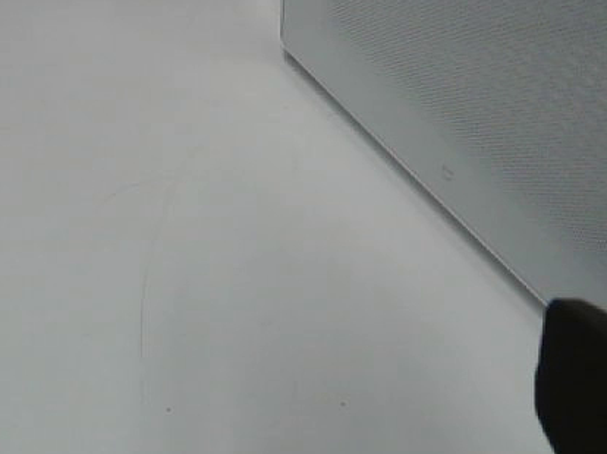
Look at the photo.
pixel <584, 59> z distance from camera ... 33 centimetres
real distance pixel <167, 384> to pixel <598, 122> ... 25 centimetres
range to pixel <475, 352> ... 42 centimetres
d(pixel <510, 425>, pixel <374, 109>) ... 22 centimetres
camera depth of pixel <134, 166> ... 49 centimetres
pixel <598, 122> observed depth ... 33 centimetres
